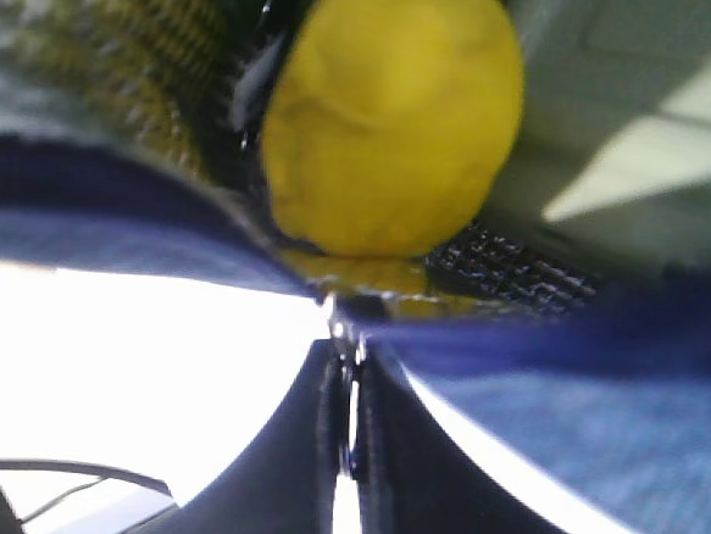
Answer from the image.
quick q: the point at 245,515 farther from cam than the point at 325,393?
no
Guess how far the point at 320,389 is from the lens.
~0.096 metres
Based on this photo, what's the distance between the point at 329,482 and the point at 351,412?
~0.035 metres
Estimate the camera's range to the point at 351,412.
~0.110 metres
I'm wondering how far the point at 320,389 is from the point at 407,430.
~0.017 metres
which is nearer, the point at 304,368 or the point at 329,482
the point at 329,482
